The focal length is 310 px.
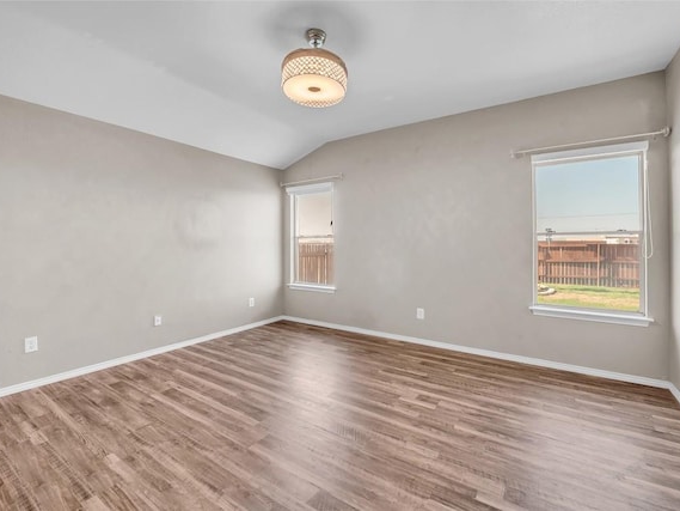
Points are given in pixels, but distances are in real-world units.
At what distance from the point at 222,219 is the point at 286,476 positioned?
3.46 metres

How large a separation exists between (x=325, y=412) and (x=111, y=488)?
1281 millimetres

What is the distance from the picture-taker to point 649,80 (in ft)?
8.88

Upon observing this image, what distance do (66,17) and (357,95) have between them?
2.31m

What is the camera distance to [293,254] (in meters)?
5.27

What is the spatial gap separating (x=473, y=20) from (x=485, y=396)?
9.22 feet

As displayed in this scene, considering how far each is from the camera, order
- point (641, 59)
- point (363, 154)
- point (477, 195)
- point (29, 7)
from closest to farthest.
point (29, 7), point (641, 59), point (477, 195), point (363, 154)

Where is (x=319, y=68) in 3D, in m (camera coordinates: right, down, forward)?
(-0.13, -1.23, 2.08)

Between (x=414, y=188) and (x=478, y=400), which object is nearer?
(x=478, y=400)

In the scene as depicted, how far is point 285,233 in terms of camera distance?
17.4ft

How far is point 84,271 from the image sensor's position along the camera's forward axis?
10.3ft

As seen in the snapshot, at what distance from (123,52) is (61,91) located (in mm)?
759

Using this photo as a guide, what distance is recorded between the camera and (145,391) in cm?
273

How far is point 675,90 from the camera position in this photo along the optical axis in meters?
2.46

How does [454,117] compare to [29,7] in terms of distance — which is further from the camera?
[454,117]

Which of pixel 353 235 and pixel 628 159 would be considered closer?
pixel 628 159

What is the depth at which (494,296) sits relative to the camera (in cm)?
344

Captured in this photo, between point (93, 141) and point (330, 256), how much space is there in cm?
307

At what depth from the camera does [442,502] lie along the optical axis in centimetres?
151

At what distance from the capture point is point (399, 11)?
2074mm

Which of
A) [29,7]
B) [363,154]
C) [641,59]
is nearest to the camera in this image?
[29,7]

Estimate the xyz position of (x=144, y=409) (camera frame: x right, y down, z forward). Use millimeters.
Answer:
(-1487, 1173, 2426)

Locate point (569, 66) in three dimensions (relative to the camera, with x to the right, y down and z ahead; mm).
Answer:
(1970, -1618, 2654)
